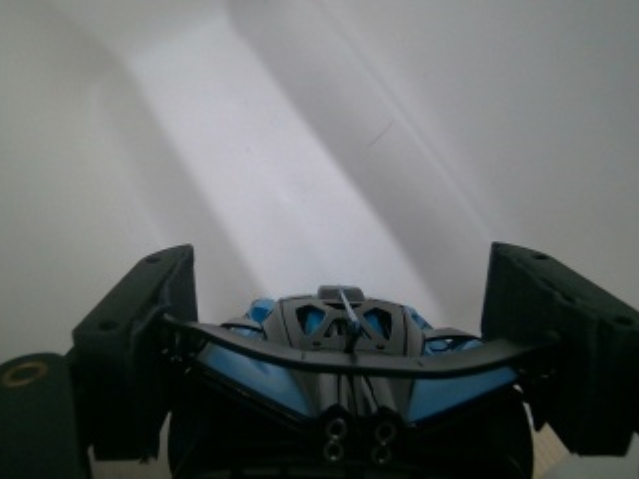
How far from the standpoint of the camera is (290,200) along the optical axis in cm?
23.4

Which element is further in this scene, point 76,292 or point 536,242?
point 536,242

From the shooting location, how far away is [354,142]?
243 millimetres

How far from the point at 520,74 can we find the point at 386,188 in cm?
11.6

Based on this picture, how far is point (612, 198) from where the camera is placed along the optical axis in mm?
249

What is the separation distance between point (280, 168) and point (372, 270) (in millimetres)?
74

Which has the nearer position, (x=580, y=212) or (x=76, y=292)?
(x=76, y=292)

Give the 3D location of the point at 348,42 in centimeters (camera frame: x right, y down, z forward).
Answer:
(1.7, -11.8, 26.0)

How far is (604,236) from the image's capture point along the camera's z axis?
0.243 m

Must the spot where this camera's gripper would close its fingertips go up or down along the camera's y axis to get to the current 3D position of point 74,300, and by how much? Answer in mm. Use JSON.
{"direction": "down", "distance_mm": 24}

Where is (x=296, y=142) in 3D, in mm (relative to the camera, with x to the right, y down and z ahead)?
(-13, -54, 243)

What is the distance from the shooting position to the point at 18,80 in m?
0.240

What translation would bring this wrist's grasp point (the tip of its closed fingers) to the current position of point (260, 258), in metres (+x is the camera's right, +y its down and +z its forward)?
(-0.035, 0.003, 0.112)

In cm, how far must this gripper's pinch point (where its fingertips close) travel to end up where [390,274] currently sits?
11.9

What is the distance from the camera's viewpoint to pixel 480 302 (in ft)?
0.746

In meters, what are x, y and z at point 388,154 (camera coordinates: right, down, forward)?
(0.038, -0.047, 0.243)

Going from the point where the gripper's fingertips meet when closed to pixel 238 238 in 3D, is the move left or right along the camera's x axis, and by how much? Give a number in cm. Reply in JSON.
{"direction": "left", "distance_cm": 4.7}

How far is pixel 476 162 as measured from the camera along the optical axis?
0.247m

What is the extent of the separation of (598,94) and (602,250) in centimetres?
9.9

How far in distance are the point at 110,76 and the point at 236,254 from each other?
129mm

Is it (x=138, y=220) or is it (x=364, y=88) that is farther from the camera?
(x=364, y=88)

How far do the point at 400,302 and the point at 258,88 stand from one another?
14.3cm

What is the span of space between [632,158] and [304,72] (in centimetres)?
19.6

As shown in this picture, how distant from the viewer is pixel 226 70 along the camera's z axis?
0.249 metres

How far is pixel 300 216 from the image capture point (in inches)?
9.12
